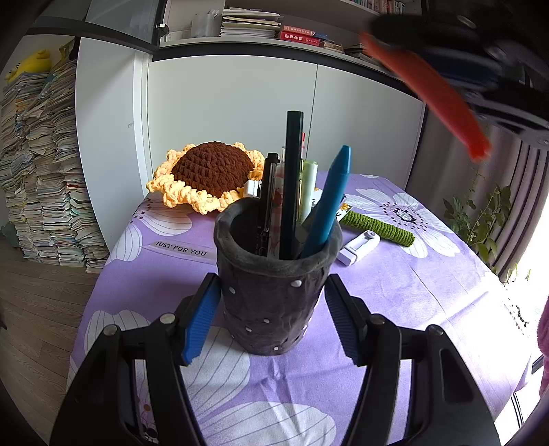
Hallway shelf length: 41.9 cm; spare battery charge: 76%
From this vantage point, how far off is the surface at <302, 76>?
532 millimeters.
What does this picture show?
It shows a gripper positioned around a dark cup filled with pens on a purple flowered tabletop.
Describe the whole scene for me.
A gripper with two blue-tipped fingers reaches toward a dark, dotted cup of pens on a table with a purple flowered covering, while a blurry dark object holding something red hangs in at the upper right. A crocheted flower and a few small items lie behind the cup. In the background are white panels, a tall stack of papers, some books, a plant and a curtain.
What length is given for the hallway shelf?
The hallway shelf is given as 41.9 cm long.
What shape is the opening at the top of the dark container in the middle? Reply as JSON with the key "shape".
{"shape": "round"}
